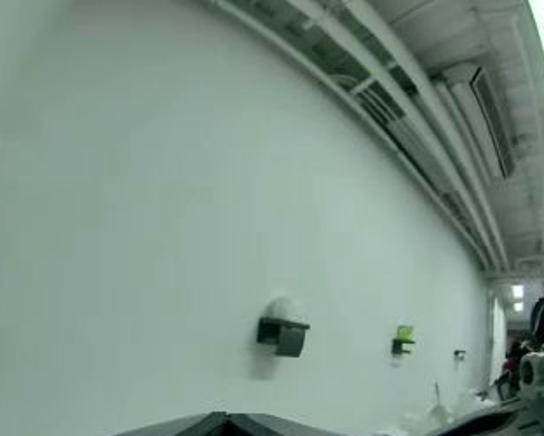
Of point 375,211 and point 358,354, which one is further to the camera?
point 375,211

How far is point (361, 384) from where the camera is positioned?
1.287 metres

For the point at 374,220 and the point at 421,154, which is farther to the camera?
the point at 421,154

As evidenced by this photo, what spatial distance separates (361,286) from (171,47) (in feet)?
4.863

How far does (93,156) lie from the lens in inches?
27.84

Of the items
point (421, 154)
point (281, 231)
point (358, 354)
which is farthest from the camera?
point (421, 154)

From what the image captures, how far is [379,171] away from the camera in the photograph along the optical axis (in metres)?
1.913

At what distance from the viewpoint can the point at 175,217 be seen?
83.3cm

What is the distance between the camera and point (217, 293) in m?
0.857

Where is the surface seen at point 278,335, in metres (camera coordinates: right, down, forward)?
(0.031, 0.411, 0.875)

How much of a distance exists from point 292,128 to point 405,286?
1360mm

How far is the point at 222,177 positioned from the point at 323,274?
25.50 inches

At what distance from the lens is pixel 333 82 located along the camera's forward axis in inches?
63.26

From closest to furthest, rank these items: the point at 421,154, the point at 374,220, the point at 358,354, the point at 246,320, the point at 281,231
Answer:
the point at 246,320, the point at 281,231, the point at 358,354, the point at 374,220, the point at 421,154

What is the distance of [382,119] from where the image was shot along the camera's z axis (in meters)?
1.975

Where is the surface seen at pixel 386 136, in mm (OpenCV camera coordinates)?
(822, -599, 1927)

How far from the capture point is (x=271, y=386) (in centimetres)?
90.0

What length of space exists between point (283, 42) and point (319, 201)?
89.5 centimetres

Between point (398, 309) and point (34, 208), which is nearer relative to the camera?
point (34, 208)

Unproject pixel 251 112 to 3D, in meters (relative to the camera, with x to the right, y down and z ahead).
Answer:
(-0.080, -0.477, 1.201)

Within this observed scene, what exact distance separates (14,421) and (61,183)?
0.681m

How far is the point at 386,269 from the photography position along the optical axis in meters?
1.676

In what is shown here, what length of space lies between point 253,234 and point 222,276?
0.219 metres
